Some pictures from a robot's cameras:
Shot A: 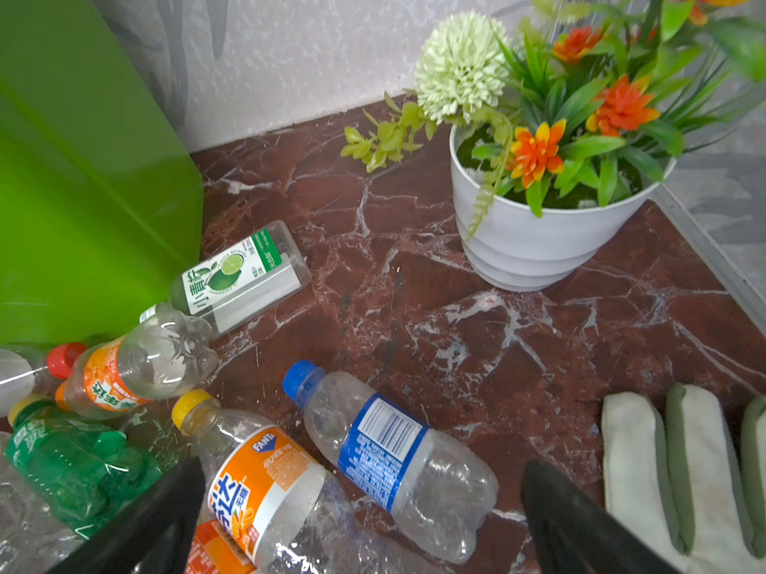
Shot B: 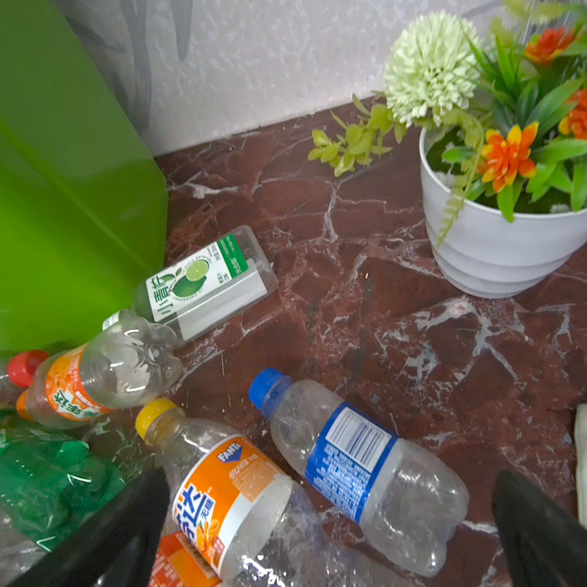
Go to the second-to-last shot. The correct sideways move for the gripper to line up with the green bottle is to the left.
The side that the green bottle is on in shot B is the left.
